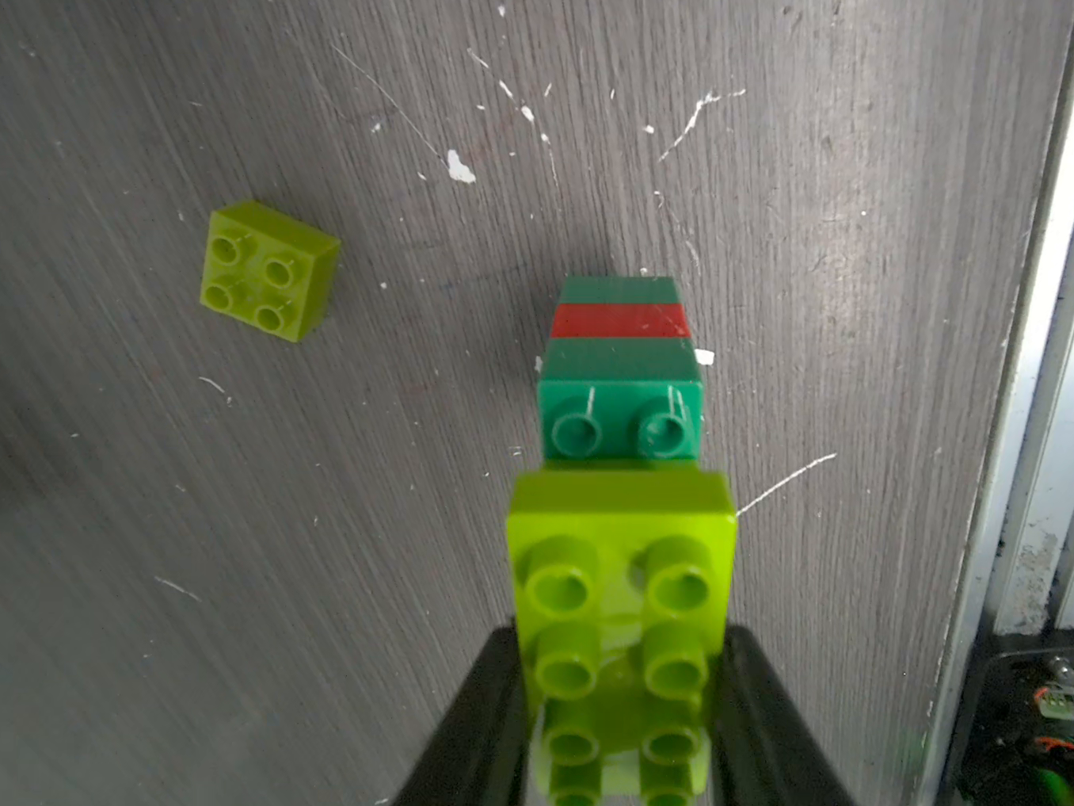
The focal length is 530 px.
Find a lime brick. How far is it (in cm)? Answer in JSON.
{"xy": [272, 260], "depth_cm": 16.4}
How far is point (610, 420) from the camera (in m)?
0.096
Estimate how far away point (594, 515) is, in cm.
7.2
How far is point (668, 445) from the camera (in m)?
0.095
